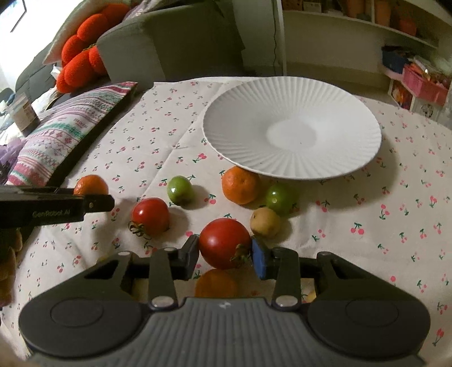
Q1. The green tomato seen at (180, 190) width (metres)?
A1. roughly 0.03 m

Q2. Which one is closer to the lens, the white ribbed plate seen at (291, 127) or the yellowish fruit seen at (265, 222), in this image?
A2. the yellowish fruit

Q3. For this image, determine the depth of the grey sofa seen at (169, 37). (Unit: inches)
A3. roughly 16 in

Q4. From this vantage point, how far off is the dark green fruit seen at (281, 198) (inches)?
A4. roughly 7 in

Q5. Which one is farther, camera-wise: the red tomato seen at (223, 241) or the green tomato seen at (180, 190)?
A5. the green tomato

